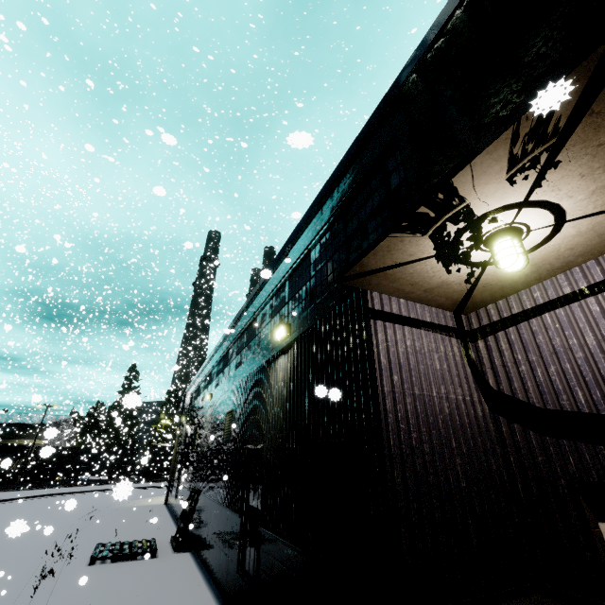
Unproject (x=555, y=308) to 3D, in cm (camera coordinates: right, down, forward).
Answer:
(326, 8, 390)

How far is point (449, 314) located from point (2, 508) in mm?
32967

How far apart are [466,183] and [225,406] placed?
10585 mm

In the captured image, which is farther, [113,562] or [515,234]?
[113,562]

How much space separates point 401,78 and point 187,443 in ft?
66.0

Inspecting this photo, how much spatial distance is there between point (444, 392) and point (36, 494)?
3816 cm

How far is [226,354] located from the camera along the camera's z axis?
13.6m

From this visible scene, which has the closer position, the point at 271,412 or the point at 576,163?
the point at 576,163

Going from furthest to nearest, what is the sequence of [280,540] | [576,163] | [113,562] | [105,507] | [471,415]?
[105,507]
[113,562]
[280,540]
[471,415]
[576,163]

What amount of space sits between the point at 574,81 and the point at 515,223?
4.53 ft

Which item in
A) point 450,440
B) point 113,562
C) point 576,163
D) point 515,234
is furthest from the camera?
point 113,562

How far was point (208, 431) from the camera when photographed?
13055mm

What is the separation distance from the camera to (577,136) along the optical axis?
7.39 feet

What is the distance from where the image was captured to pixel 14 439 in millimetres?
44312

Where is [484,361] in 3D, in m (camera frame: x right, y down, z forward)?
(2.78, 0.90, 4.61)

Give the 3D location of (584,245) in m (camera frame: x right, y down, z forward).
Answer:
(3.17, -0.64, 3.40)

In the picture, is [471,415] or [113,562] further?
[113,562]

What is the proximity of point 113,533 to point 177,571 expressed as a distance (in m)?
6.89

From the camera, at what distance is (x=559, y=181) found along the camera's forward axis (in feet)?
8.57

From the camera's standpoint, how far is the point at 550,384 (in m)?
3.78

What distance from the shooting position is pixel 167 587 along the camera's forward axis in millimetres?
7820

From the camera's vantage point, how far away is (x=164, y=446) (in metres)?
48.7

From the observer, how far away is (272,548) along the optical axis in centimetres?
536
